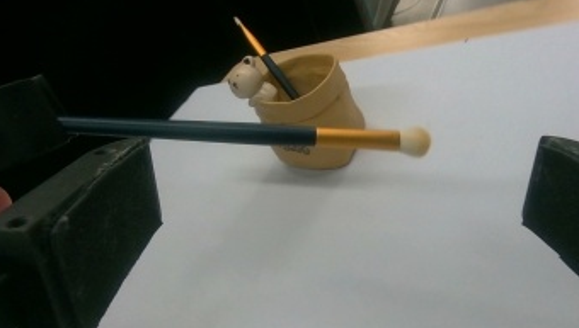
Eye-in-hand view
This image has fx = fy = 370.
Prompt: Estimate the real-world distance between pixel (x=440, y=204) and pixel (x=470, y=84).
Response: 12.9 cm

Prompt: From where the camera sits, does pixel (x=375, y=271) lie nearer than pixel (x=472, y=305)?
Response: no

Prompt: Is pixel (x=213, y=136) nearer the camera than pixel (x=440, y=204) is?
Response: yes

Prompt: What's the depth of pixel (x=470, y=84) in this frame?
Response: 30.5 cm

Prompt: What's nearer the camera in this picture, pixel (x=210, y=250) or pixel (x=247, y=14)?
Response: pixel (x=210, y=250)

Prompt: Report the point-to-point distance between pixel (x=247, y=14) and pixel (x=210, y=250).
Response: 125.3 cm

